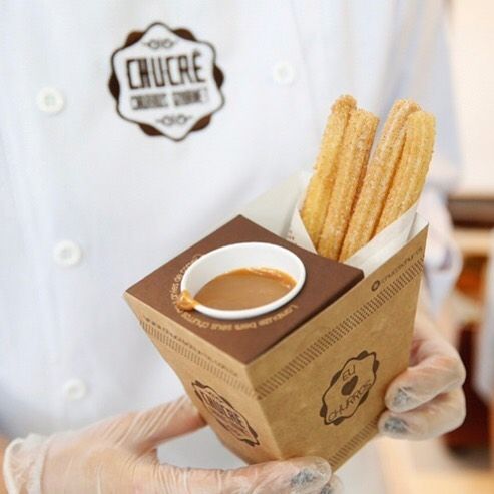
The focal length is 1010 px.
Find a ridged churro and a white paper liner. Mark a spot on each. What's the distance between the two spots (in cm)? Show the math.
Ridged churro: pixel (378, 179), depth ≈ 46.0 cm
White paper liner: pixel (370, 249), depth ≈ 45.6 cm
Gap in the image plane ≈ 3.2 cm
Depth gap = 46.0 - 45.6 = 0.4 cm
Straight-line distance = √(gap in the image plane² + depth gap²) = √(3.2² + 0.4²) = 3.2 cm
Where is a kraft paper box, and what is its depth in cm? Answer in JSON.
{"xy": [294, 343], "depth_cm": 41.0}
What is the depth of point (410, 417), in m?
0.521
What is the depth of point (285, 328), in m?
0.409
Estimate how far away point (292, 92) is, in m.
0.541
